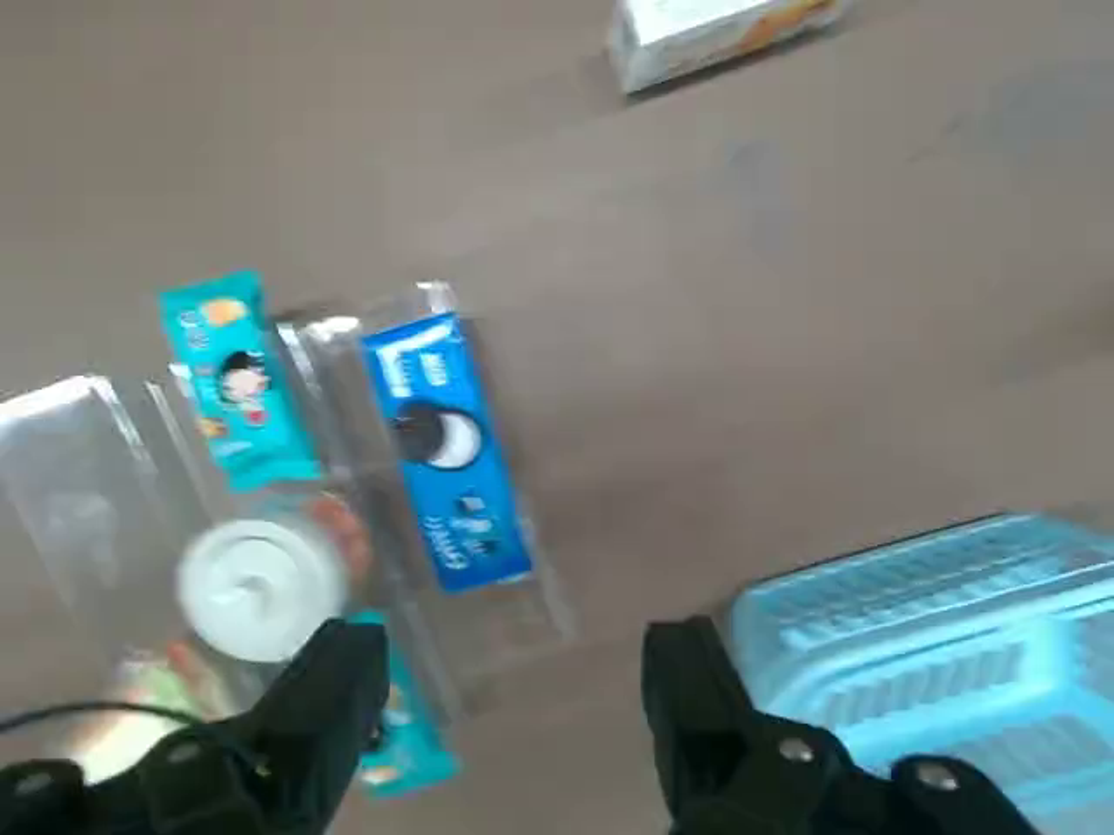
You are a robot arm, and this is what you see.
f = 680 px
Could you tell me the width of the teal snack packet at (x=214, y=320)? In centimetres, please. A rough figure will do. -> roughly 5 centimetres
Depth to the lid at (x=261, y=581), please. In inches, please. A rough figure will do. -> roughly 13 inches
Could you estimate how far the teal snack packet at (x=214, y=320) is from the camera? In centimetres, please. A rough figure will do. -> roughly 37 centimetres
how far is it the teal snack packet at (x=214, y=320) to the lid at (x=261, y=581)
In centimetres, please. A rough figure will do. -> roughly 15 centimetres
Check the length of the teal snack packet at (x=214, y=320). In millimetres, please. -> roughly 118 millimetres
